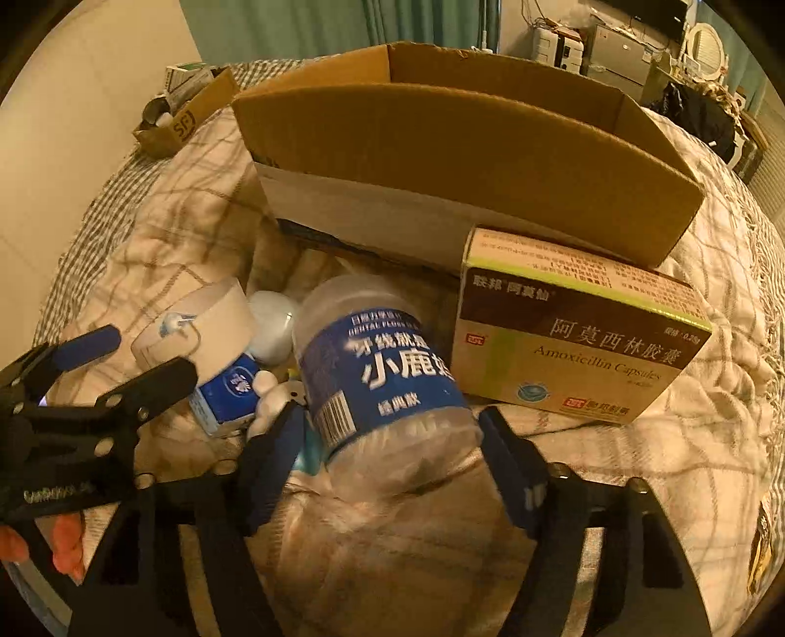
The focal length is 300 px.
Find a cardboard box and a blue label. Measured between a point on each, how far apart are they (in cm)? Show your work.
Cardboard box: at (565, 330), depth: about 9.3 cm
Blue label: at (369, 370), depth: about 9.7 cm
Gap in the image plane: about 6.8 cm
Depth gap = 9.7 - 9.3 = 0.4 cm
Distance = sqrt(gap in the image plane^2 + depth gap^2) = sqrt(6.8^2 + 0.4^2) = 6.8 cm
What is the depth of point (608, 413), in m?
0.114
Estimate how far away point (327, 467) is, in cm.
9.2
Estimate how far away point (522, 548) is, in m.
0.076
